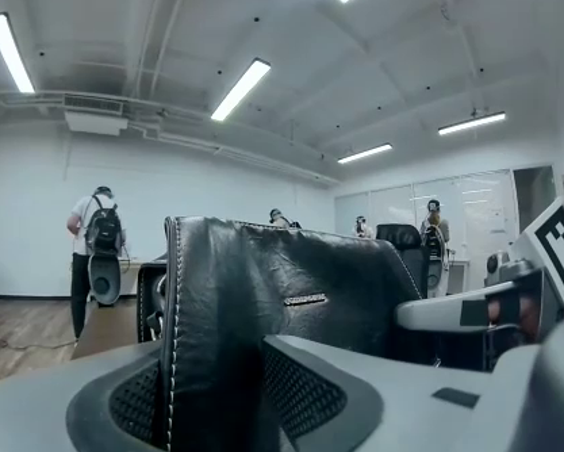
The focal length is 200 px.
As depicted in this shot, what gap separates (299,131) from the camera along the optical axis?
4.810 metres

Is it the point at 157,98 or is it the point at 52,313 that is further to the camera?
the point at 157,98

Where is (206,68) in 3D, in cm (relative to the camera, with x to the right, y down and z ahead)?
(-99.9, -242.8, 253.6)

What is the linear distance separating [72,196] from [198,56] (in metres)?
2.923

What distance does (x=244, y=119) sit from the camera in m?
4.064

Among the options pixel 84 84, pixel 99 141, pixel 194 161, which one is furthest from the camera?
pixel 194 161

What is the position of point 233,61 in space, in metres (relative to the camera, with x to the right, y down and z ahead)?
(-0.578, -2.460, 2.542)

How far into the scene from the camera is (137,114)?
2501 mm

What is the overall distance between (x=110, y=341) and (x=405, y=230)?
1756 millimetres

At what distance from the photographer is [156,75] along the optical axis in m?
2.167

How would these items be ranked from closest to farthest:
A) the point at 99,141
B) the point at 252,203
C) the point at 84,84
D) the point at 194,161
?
the point at 84,84, the point at 99,141, the point at 194,161, the point at 252,203

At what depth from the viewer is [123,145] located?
2.736m

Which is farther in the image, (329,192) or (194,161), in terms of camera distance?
(329,192)

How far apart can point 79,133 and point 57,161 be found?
2.070 ft

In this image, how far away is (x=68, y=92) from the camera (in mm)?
1424

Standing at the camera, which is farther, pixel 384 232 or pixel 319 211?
pixel 319 211

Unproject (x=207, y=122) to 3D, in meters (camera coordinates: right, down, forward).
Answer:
(-1.396, -2.119, 3.684)

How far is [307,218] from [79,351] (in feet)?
17.779

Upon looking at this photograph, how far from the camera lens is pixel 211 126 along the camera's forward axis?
3747 millimetres

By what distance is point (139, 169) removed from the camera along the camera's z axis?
2.915m

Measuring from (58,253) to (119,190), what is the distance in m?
1.466

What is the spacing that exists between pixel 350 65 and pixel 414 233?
2976mm

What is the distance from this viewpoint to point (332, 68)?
2.942m
